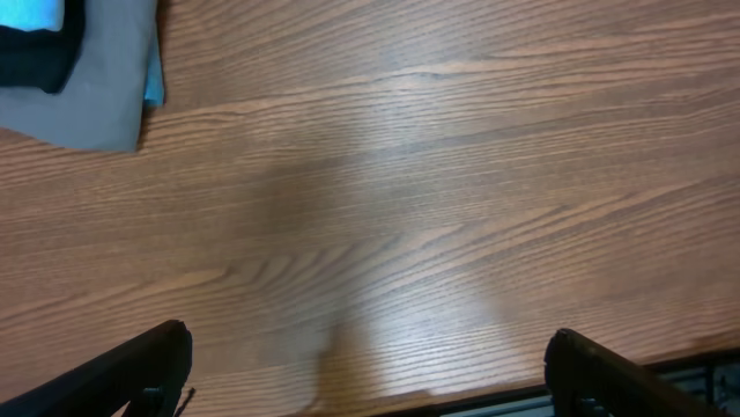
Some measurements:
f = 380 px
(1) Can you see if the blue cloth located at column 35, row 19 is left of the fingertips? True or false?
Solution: True.
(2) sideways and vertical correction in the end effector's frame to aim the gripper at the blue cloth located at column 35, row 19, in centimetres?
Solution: left by 21.8, up by 7.6
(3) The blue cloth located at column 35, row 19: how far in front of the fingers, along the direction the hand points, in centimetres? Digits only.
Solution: 20.1
